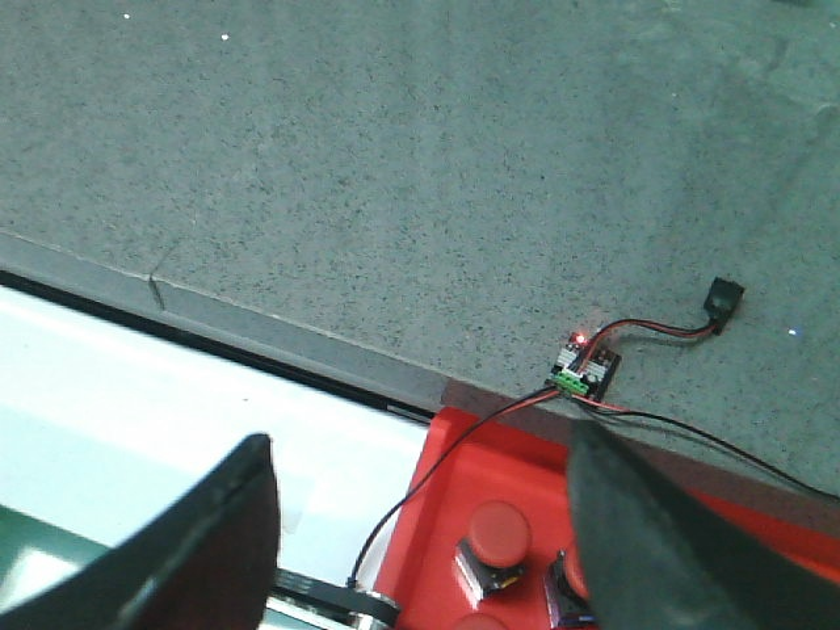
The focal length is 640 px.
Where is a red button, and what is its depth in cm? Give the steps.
Pixel: (500, 530)
Endpoints: (498, 502), (498, 567)
Apparent size = 567 - 502 = 65 px
Physical size: about 3.6 cm
Depth = focal length * physical size / apparent size = 640 * 3.6 / 65 = 35.4 cm
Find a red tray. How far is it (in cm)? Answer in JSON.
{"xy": [505, 465], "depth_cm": 48.1}
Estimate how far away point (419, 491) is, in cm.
43.7
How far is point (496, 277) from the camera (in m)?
0.47
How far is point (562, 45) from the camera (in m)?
0.68
